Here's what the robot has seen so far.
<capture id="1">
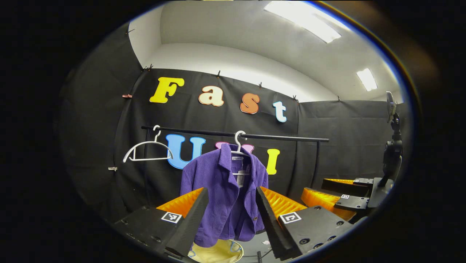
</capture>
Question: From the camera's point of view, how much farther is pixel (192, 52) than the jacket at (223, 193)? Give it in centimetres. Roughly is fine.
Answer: 87 centimetres.

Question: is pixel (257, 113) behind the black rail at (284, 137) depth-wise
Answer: Yes.

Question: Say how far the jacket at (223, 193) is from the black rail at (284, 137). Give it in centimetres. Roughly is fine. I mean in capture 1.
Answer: 33 centimetres.

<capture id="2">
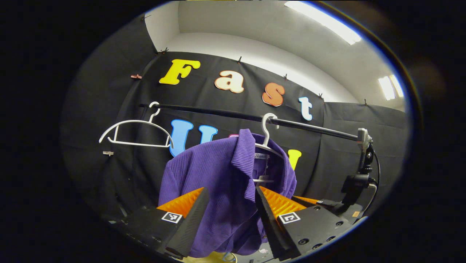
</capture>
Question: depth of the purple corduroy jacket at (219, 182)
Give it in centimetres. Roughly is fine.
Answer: 21 centimetres.

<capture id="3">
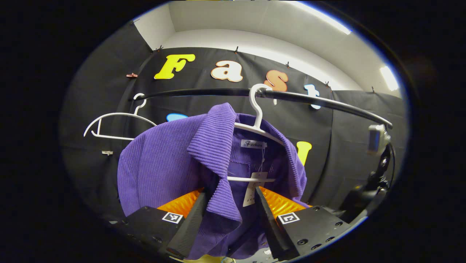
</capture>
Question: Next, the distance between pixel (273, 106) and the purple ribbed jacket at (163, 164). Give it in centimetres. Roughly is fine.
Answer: 77 centimetres.

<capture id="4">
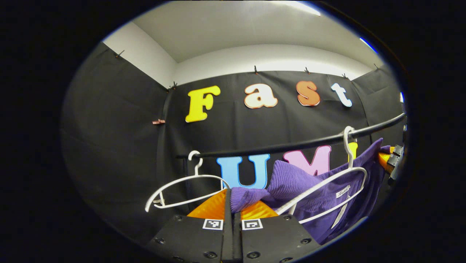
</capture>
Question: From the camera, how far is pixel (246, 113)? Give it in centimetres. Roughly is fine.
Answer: 76 centimetres.

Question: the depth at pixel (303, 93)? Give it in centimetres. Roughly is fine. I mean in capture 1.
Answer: 147 centimetres.

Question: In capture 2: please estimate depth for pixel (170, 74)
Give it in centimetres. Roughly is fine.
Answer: 75 centimetres.

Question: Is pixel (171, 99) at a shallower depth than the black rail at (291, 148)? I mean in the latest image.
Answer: No.

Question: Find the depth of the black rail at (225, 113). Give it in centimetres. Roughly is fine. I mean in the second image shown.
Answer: 30 centimetres.

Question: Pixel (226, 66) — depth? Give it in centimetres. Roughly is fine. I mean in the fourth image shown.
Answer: 117 centimetres.

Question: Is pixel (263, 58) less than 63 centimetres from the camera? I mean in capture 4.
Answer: No.

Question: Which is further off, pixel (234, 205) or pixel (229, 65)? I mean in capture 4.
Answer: Pixel (229, 65).

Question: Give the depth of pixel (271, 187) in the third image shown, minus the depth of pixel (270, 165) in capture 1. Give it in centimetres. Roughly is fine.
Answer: -82 centimetres.

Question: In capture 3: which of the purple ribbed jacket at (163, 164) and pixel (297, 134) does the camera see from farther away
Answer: Pixel (297, 134).

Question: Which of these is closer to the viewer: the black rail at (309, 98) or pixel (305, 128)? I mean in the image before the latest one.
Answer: The black rail at (309, 98).

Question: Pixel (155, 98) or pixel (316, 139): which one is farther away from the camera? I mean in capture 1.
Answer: Pixel (155, 98).

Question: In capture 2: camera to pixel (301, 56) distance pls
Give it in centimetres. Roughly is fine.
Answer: 128 centimetres.

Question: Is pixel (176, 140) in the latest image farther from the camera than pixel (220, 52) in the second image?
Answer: No.

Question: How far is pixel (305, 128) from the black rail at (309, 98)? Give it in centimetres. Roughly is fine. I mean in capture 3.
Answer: 70 centimetres.

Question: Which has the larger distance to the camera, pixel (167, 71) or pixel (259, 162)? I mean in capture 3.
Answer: Pixel (167, 71).

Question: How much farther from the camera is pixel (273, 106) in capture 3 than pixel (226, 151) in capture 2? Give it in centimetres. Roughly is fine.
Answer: 53 centimetres.

